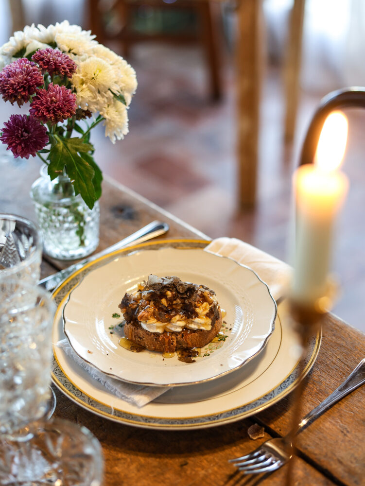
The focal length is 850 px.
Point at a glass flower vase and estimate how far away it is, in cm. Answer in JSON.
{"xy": [64, 218], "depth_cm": 101.0}
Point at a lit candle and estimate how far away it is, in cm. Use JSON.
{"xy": [319, 210], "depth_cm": 57.5}
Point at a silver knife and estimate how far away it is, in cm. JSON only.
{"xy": [124, 242], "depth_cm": 104.2}
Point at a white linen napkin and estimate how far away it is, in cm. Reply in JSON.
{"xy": [217, 247], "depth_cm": 98.3}
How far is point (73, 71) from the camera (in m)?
0.90
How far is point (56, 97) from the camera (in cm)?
88.0
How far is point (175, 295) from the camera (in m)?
0.84
